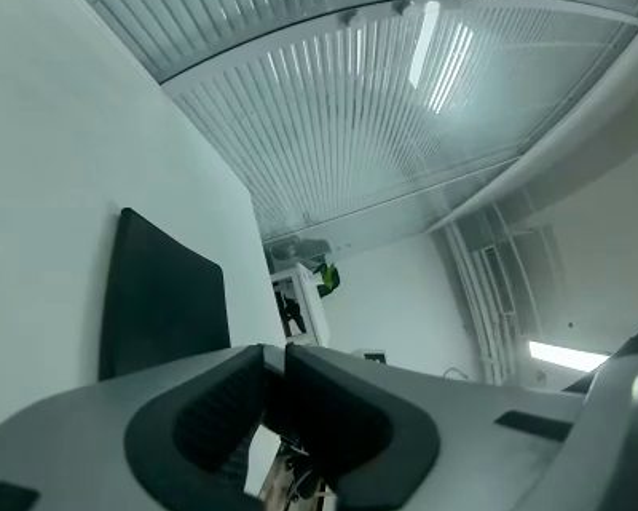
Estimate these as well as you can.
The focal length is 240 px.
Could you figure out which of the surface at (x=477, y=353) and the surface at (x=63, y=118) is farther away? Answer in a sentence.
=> Of the two, the surface at (x=477, y=353) and the surface at (x=63, y=118), the farther is the surface at (x=477, y=353).
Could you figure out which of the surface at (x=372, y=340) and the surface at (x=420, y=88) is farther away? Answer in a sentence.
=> Of the two, the surface at (x=372, y=340) and the surface at (x=420, y=88), the farther is the surface at (x=372, y=340).
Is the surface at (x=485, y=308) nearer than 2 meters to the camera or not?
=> No.
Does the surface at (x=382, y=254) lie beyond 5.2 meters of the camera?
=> No.
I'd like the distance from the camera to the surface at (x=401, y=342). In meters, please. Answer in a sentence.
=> The distance from the camera to the surface at (x=401, y=342) is 4.08 meters.
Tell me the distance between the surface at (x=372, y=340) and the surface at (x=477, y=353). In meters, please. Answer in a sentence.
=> A string stretched from the surface at (x=372, y=340) to the surface at (x=477, y=353) would measure 1.97 meters.
